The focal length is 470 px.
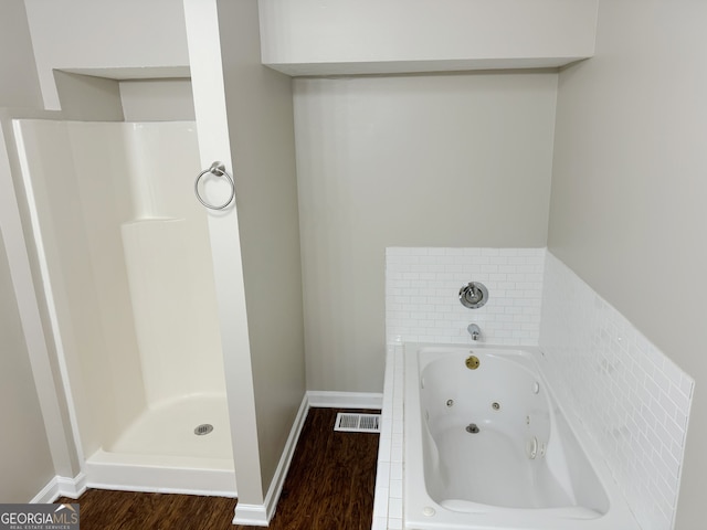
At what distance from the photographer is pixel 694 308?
43.6 inches

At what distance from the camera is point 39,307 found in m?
1.99

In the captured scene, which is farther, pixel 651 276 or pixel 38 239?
pixel 38 239

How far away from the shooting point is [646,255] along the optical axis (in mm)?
1346

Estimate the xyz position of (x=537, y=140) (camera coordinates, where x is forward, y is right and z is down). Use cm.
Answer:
(231, 91, -61)

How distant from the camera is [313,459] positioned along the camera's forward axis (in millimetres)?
2398

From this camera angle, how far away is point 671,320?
121cm

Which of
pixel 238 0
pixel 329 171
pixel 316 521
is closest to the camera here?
pixel 238 0

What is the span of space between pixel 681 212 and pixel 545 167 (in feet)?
4.01

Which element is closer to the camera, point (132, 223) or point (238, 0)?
point (238, 0)

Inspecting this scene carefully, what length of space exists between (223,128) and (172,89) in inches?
40.4

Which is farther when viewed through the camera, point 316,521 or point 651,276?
point 316,521

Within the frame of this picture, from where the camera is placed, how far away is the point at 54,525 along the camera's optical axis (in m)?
2.00

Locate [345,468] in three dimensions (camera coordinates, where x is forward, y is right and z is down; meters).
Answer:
(2.33, -0.04, 1.01)

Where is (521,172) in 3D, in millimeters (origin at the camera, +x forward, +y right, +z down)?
(2365, 848, -464)

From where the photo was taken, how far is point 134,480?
2.20 m

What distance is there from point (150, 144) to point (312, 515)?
1990mm

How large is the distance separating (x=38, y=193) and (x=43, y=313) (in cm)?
51

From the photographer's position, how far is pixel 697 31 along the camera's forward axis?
1.11 metres

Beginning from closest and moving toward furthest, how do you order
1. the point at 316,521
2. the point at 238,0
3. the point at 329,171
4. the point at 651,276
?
the point at 651,276 → the point at 238,0 → the point at 316,521 → the point at 329,171

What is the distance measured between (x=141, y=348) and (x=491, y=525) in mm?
2058

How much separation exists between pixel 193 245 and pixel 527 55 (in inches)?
74.3

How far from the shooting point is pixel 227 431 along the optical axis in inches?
99.7
